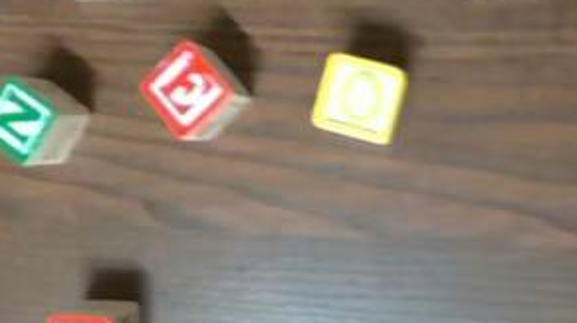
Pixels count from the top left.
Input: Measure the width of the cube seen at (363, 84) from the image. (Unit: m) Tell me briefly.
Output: The true width of the cube seen at (363, 84) is 0.032 m.
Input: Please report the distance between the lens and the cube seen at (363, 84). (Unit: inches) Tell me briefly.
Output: The distance between the lens and the cube seen at (363, 84) is 9.8 in.
